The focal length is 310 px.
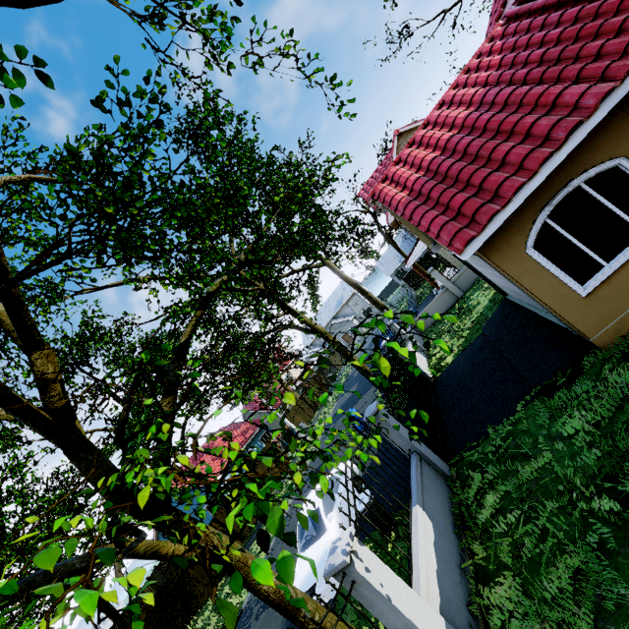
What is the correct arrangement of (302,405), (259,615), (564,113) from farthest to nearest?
1. (302,405)
2. (259,615)
3. (564,113)

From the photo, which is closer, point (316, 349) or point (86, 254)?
point (86, 254)

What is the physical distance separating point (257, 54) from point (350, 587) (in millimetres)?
7865

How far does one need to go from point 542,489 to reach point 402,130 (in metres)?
20.9

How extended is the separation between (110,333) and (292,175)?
12.8 metres

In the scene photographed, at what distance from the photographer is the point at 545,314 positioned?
7.96 metres

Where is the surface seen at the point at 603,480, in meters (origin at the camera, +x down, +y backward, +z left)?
(2.35, -4.47, -4.11)

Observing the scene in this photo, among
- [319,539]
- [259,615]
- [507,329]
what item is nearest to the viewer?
[319,539]

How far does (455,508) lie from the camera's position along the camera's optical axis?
247 inches

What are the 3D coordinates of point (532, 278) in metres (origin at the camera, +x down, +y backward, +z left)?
(-0.69, -6.03, -4.17)

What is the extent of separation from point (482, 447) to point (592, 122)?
6461 millimetres

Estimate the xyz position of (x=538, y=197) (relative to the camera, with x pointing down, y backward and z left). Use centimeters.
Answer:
(-214, -574, -408)

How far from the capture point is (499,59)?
23.0 feet

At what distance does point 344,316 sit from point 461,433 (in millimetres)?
50968

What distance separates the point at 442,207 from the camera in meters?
6.64

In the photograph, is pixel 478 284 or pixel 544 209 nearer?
pixel 544 209

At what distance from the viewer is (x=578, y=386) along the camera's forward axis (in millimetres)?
5984

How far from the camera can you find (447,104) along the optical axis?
8.04m

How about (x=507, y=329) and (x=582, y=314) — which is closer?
(x=582, y=314)

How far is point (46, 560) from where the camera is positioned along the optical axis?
123 cm

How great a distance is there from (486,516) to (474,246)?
15.6 ft

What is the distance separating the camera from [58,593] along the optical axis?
131 cm

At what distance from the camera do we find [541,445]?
18.2 feet
